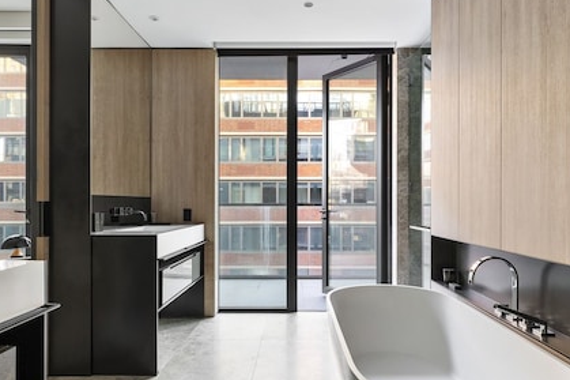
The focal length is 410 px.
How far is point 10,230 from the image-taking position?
7.80 feet

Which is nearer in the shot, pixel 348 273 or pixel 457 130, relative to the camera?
pixel 457 130

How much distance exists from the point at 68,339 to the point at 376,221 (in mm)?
2987

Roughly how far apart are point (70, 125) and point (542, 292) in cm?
296

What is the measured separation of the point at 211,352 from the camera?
322 centimetres

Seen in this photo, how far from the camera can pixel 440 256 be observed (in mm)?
3178

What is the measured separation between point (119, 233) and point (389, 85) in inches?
120

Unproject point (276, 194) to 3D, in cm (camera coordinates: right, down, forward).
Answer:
(-8, 5, 437)

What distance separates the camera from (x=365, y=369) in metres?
2.57

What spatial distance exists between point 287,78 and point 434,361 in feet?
9.93

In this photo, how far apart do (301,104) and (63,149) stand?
254 centimetres

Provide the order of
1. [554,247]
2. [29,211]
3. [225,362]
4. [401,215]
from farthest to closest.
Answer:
[401,215] → [225,362] → [29,211] → [554,247]

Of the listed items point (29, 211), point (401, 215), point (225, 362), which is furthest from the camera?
point (401, 215)

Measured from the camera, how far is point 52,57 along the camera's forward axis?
9.09ft

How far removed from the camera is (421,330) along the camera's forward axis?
108 inches

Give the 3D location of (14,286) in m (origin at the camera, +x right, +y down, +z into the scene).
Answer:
(-0.87, 0.31, 1.32)

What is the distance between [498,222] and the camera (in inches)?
81.7

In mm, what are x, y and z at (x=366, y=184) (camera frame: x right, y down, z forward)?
(877, -52, 4421)

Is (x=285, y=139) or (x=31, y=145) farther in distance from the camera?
(x=285, y=139)

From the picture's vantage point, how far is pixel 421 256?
3.96 m

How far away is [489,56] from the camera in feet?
7.23

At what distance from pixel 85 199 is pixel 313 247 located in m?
2.58

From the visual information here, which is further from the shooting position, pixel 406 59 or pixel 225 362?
pixel 406 59
